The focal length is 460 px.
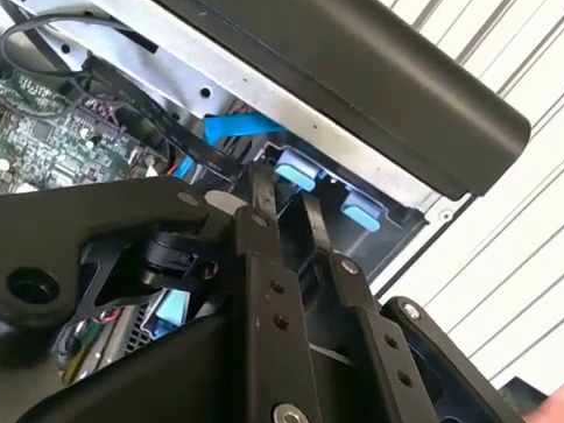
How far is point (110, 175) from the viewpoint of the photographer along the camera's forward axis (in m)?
0.323

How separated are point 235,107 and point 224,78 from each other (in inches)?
2.79

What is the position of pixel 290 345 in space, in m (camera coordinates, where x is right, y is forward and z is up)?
(0.001, 0.081, -0.023)

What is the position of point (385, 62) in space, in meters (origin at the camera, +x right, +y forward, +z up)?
(0.033, 0.151, 0.048)

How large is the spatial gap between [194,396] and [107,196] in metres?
0.049

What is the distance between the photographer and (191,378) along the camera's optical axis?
0.240ft

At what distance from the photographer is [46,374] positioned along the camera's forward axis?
0.219 feet

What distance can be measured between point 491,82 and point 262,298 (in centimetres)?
29.4

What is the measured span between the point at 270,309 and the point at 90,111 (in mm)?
260

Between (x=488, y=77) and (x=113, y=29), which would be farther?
(x=488, y=77)

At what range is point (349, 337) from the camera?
0.100 metres

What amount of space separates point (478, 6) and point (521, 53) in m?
0.045

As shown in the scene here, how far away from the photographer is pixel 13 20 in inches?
11.16

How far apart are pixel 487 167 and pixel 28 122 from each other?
286 mm

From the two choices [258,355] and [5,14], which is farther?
[5,14]

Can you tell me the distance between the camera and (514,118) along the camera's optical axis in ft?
0.544

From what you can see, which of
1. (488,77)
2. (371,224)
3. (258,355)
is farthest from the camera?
(488,77)

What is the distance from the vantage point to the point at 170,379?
0.071 metres

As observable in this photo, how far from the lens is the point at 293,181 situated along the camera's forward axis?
18.0 centimetres

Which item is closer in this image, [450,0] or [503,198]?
[450,0]

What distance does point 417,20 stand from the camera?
30.1 cm

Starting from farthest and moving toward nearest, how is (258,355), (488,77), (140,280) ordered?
(488,77) > (140,280) > (258,355)

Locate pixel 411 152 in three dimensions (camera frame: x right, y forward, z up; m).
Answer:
(0.045, 0.164, 0.021)
